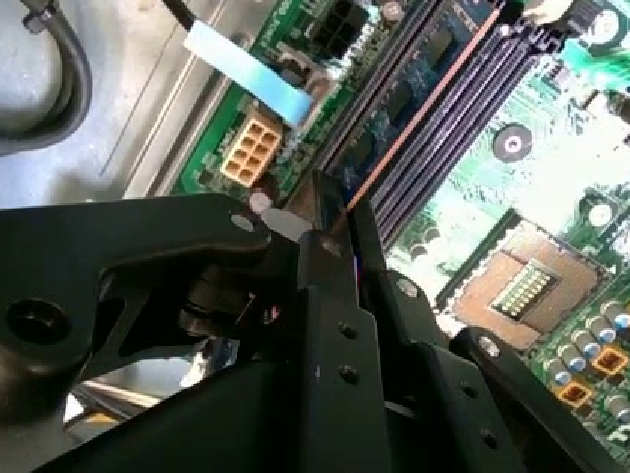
**Which one is less deep in the scene, the surface at <190, 217> or the surface at <472, 47>?**
surface at <190, 217>

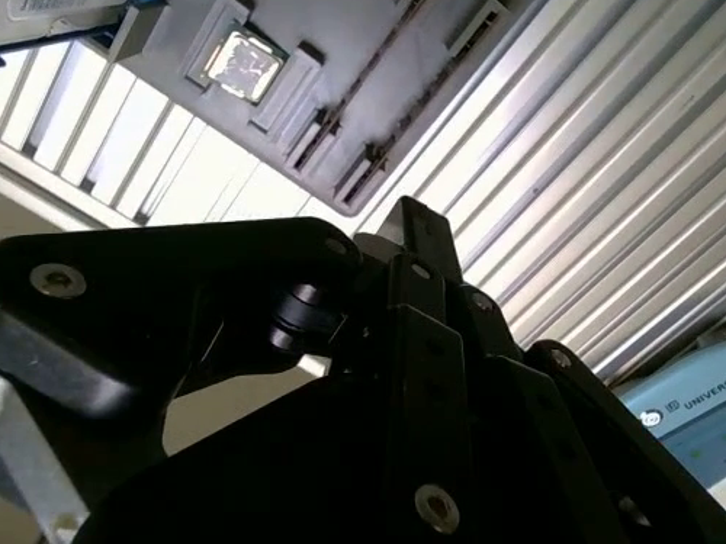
**Which one is less deep in the scene, the surface at <98, 176> or the surface at <115, 367>?**
surface at <115, 367>

